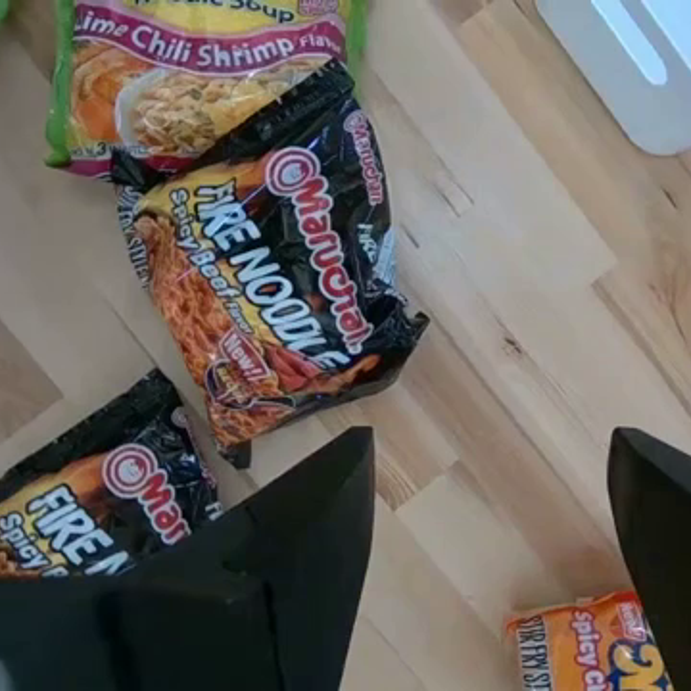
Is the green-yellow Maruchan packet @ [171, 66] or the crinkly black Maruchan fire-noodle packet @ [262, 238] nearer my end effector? Pretty sure it's the crinkly black Maruchan fire-noodle packet.
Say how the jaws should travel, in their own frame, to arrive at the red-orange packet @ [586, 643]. Move the gripper 61 mm right, 178 mm down and 131 mm forward.
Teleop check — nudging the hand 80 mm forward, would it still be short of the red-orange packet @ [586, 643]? Yes.
